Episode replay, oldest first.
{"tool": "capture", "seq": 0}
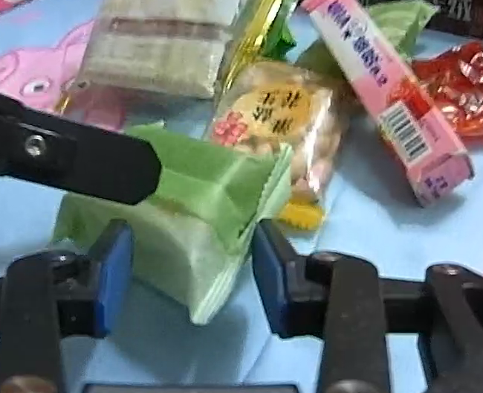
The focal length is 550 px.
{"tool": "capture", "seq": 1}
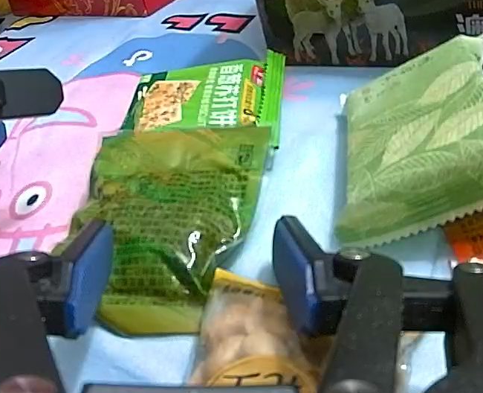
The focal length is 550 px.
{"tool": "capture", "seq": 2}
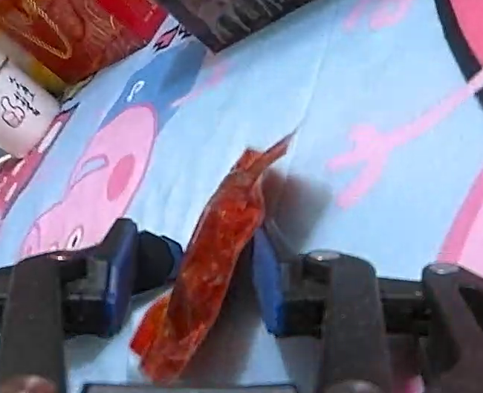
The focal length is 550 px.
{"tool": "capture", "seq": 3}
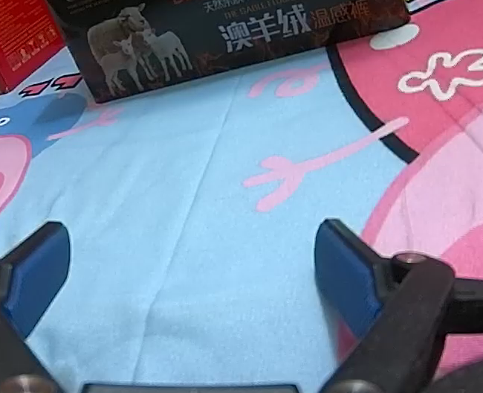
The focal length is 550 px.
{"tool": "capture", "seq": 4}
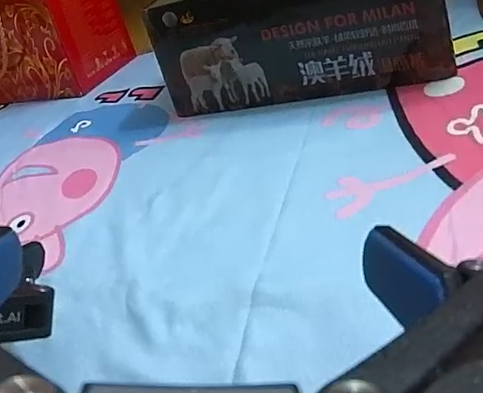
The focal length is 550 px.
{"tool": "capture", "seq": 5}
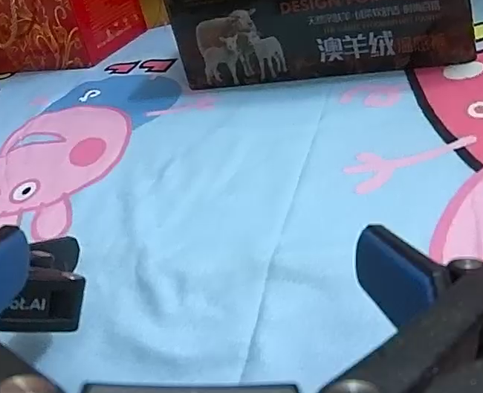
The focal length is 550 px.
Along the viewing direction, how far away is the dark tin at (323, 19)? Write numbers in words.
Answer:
three hundred thirty millimetres
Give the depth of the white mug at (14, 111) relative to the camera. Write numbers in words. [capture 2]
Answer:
five hundred forty-six millimetres
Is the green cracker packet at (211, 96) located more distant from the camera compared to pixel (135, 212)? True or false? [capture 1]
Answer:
true
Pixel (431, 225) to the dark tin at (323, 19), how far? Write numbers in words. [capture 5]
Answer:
one hundred sixty-nine millimetres
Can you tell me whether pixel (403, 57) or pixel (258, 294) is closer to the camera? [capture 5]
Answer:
pixel (258, 294)
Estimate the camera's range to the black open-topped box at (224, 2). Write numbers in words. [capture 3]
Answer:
two hundred eighty-two millimetres
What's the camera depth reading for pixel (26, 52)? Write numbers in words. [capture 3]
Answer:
four hundred seventy-eight millimetres
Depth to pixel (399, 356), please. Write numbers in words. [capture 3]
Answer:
seventy-two millimetres
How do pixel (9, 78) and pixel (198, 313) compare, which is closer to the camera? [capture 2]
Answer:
pixel (198, 313)
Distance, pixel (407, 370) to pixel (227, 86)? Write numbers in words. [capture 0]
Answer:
one hundred fifty-three millimetres
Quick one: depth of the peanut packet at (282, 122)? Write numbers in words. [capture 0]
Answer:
two hundred twenty-one millimetres
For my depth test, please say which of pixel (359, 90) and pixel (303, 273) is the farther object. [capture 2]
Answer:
pixel (359, 90)
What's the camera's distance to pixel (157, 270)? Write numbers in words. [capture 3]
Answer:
one hundred ninety-three millimetres
